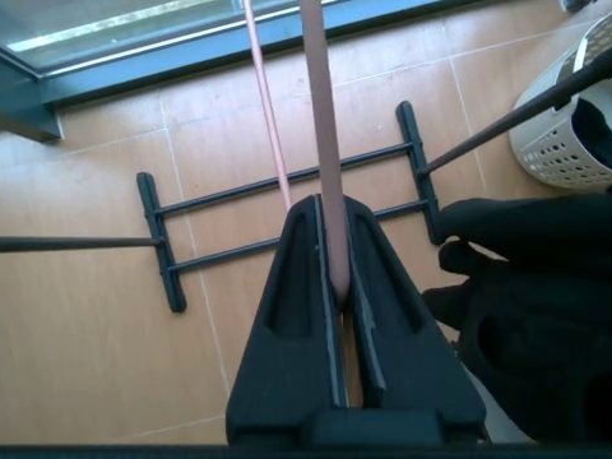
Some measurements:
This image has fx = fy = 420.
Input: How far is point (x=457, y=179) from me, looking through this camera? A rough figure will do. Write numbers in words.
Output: One hundred fifteen centimetres.
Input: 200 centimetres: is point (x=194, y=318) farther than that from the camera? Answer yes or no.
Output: No.
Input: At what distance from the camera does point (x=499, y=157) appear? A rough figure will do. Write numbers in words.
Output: One hundred fifteen centimetres.
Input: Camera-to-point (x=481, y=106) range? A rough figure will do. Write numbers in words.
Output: One hundred fifteen centimetres.
